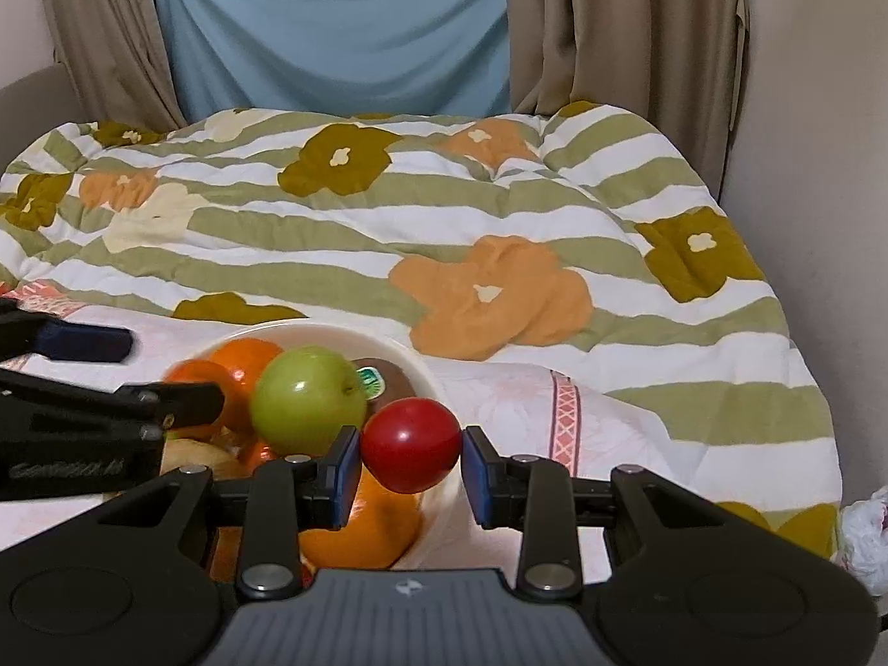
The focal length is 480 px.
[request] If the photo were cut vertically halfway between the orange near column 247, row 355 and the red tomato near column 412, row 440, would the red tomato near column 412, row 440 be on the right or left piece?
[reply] Right
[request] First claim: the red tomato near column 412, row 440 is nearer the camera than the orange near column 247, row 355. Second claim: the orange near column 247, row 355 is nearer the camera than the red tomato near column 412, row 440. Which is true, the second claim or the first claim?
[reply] The first claim
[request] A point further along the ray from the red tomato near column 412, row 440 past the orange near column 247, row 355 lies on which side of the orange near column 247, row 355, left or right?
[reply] Left
